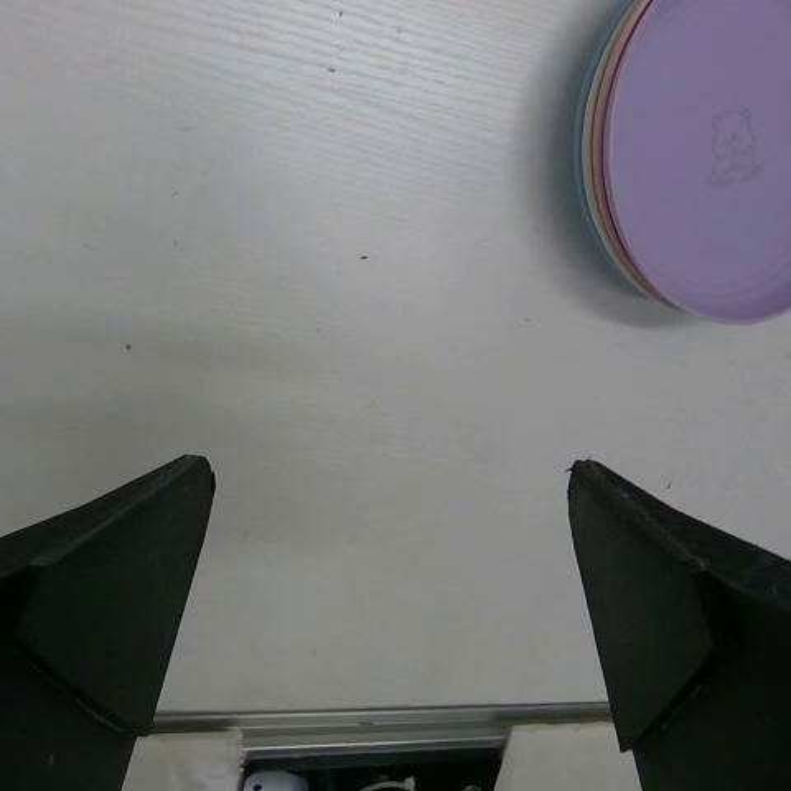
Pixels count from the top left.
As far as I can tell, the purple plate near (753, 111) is 381 millimeters from the camera.
